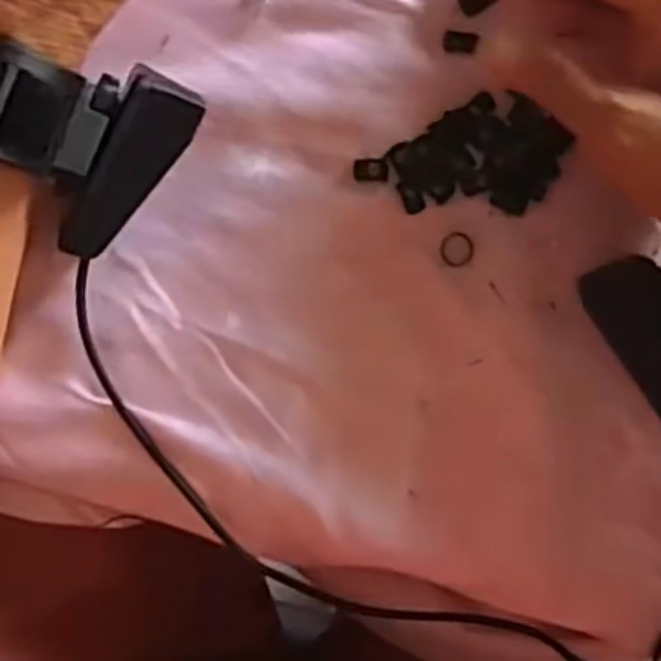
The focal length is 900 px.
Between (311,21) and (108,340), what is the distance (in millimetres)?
148

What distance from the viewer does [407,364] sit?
35.8 cm

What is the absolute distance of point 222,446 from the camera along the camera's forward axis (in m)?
0.356

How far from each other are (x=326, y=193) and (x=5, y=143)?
0.122 m

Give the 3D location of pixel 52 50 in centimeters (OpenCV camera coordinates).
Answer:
(-8.6, -8.7, 28.9)

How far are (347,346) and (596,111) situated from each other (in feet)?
0.429

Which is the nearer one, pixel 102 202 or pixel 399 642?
pixel 102 202

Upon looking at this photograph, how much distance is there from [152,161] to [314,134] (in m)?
0.066

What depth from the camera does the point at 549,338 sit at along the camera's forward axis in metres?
0.359

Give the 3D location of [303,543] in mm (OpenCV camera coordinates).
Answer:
(-10, 86, 365)

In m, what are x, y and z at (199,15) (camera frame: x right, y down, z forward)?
(-0.051, -0.123, 0.359)

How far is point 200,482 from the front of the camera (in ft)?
1.175

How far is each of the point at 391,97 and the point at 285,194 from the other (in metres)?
0.058

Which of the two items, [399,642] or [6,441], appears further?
[399,642]

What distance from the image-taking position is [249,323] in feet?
1.188

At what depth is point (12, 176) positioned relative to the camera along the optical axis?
0.298 metres

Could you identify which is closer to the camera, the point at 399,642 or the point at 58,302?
the point at 58,302

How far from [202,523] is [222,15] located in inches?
7.92

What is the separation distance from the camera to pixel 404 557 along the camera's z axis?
1.205 ft

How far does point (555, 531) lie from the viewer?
357 millimetres

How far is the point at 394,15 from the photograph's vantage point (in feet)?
1.177
